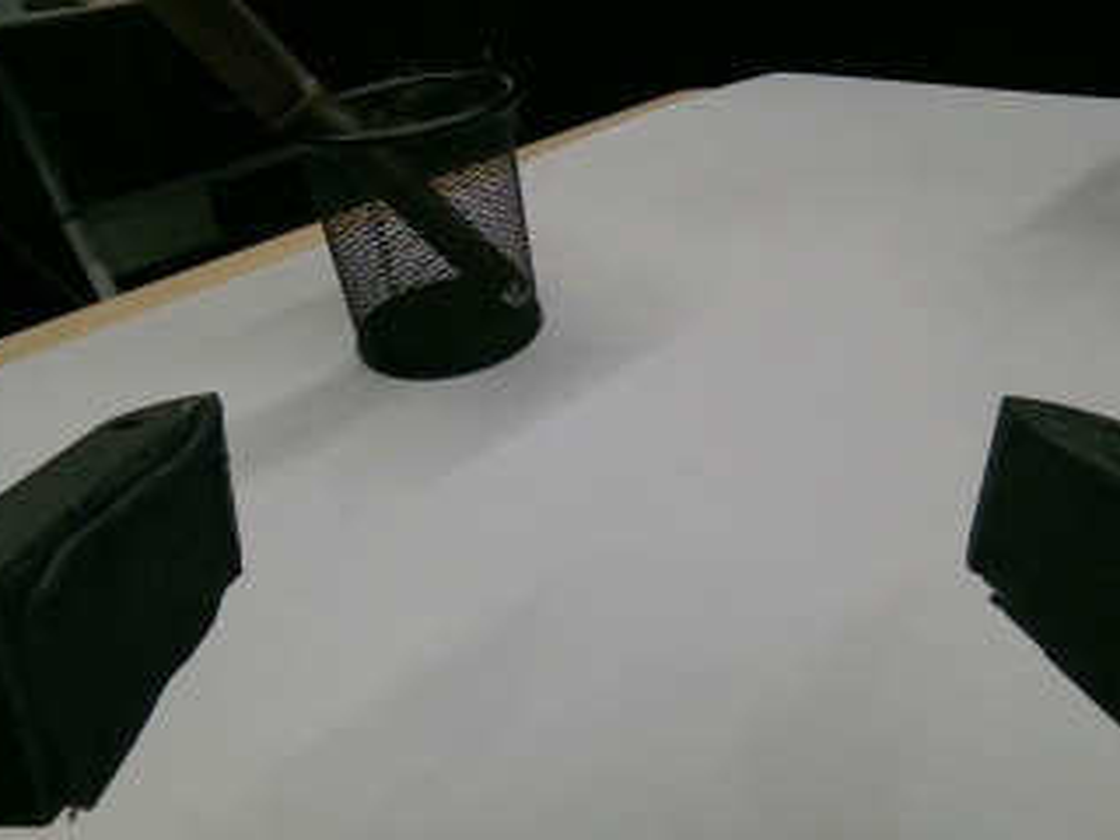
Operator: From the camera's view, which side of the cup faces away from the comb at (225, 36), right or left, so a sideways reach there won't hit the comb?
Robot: right
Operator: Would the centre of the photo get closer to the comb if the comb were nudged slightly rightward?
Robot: yes
